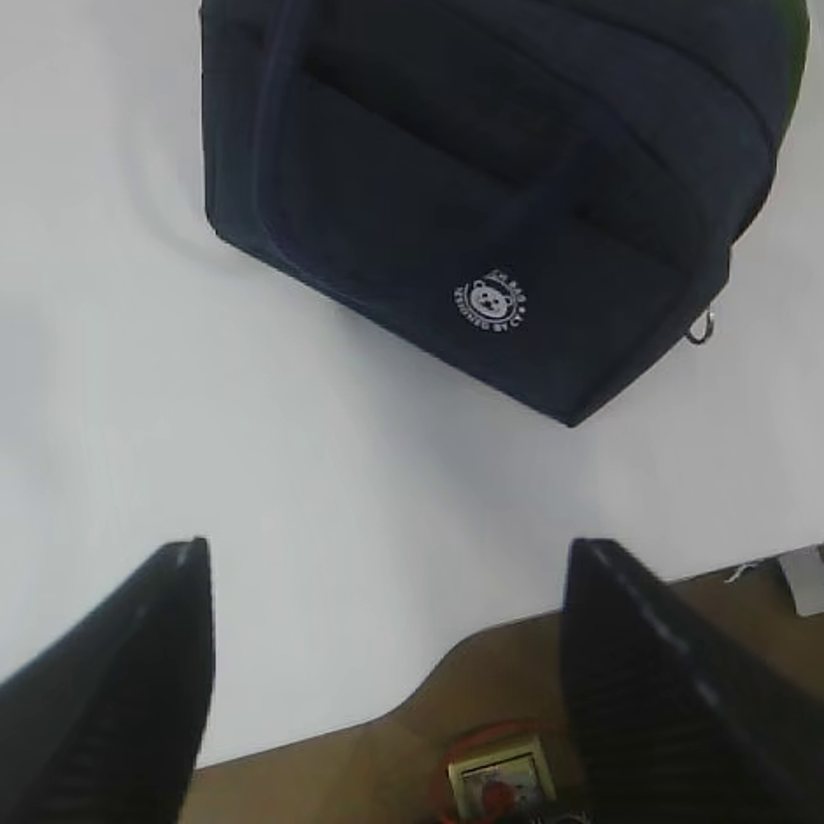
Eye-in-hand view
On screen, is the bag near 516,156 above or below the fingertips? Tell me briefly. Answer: The bag near 516,156 appears above the fingertips in the picture.
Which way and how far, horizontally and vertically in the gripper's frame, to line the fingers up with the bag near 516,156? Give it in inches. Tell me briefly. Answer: Shift 2.0 inches to the right and 1.4 inches up.
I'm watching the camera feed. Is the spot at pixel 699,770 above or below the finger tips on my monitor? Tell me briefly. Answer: In the image, the spot at pixel 699,770 is below the finger tips.
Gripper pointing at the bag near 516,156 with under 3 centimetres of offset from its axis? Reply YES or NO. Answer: NO.
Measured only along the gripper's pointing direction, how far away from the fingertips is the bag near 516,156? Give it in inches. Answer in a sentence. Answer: Measured along the approach axis, the fingertips are short of the bag near 516,156 by 9.3 inches.
